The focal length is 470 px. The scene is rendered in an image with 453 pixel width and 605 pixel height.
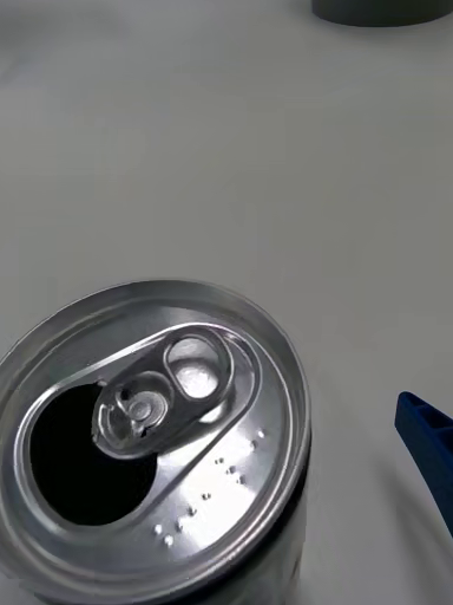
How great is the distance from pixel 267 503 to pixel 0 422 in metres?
0.042

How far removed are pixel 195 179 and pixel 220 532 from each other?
0.845 ft

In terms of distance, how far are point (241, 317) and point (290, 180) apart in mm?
220

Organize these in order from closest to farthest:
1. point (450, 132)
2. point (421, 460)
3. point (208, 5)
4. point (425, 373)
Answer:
point (421, 460)
point (425, 373)
point (450, 132)
point (208, 5)

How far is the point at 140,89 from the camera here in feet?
1.290

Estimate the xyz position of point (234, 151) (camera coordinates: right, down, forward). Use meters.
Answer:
(0.005, -0.102, 0.310)

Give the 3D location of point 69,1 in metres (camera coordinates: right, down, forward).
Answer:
(-0.216, -0.412, 0.609)

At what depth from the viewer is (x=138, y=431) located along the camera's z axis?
69 mm

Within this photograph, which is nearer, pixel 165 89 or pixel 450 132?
pixel 450 132

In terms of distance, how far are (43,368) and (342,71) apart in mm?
390

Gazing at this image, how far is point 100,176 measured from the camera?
0.303 m

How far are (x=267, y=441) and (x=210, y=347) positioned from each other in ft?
0.060

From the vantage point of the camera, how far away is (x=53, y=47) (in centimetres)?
48.7

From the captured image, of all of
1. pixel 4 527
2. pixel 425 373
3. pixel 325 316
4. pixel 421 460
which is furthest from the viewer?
pixel 325 316

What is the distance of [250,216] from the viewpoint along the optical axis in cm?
26.2

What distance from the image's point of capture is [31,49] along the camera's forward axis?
0.489 meters

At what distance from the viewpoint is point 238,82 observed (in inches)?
15.18

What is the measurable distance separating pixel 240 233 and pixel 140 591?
21.0 centimetres

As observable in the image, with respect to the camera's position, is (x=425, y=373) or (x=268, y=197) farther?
(x=268, y=197)

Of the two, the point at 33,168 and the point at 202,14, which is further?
the point at 202,14

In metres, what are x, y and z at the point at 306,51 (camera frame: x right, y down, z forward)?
(0.074, -0.233, 0.418)

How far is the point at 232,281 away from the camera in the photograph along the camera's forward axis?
229mm

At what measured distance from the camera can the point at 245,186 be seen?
282 mm
